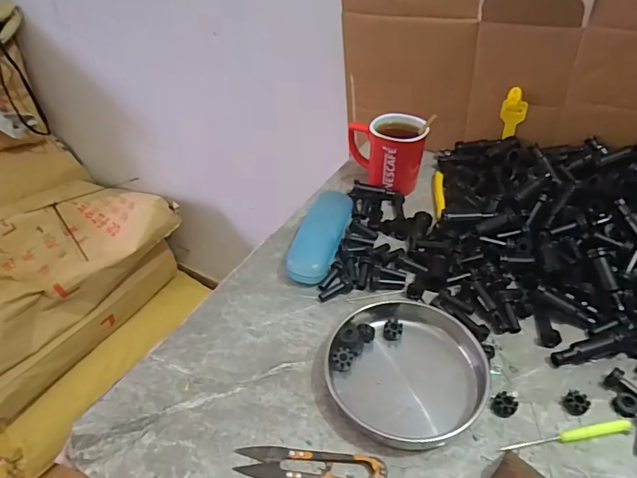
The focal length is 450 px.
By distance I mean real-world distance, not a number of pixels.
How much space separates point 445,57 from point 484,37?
0.203 feet

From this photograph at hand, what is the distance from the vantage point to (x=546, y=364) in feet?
1.39

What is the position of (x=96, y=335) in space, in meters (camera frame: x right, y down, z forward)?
(-0.566, 0.245, 1.140)

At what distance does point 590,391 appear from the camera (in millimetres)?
405

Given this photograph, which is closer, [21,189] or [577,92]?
[577,92]

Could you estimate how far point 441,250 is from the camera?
0.52 m

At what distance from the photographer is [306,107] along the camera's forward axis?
1067 millimetres

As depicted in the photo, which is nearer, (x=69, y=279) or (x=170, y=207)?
(x=69, y=279)

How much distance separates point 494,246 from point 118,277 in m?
0.93

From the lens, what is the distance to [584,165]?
56.3 cm

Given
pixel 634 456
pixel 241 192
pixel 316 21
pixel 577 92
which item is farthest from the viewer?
pixel 241 192

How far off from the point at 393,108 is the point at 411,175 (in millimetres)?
159

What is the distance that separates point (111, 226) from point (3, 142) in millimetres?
402

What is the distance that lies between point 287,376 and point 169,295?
41.57 inches

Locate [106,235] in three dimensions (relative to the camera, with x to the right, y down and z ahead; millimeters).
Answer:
(-552, -10, 1165)

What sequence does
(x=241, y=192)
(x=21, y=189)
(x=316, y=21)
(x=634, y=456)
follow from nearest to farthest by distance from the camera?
(x=634, y=456), (x=316, y=21), (x=241, y=192), (x=21, y=189)

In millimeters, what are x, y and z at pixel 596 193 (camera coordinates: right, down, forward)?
(329, -54, 530)

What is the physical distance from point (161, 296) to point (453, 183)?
101.5 centimetres

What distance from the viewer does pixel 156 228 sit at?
114.0 centimetres

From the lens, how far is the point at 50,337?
100.3 centimetres

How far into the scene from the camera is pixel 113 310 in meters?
1.16

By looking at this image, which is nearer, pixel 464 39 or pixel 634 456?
pixel 634 456

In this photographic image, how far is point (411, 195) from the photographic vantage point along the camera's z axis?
2.104 feet
